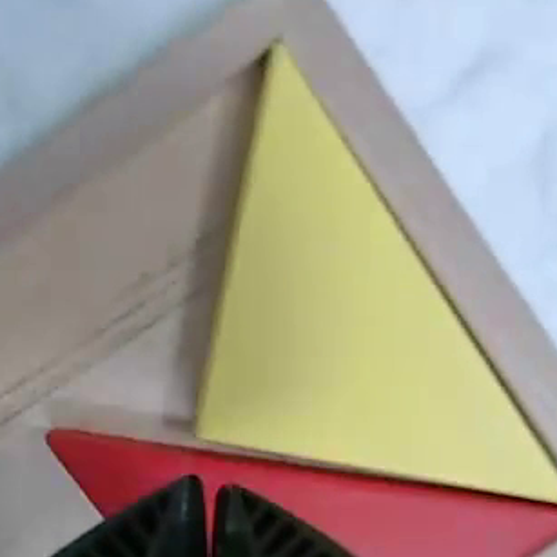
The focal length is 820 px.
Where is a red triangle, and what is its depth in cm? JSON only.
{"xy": [407, 530], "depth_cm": 16.8}
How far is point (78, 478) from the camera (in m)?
0.167
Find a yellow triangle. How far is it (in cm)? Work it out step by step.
Position in the image: (343, 332)
Endpoints: (197, 423), (429, 272)
Size in the image = sqrt((429 - 197)^2 + (423 - 272)^2) = 277 px
True size ≈ 5.5 cm
Distance = focal length * true size / size in the image = 820 * 5.5 / 277 = 16.3 cm
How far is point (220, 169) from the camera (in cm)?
16.3
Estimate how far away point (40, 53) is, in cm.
16.3
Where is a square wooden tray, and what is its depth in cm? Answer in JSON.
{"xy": [487, 314], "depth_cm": 16.7}
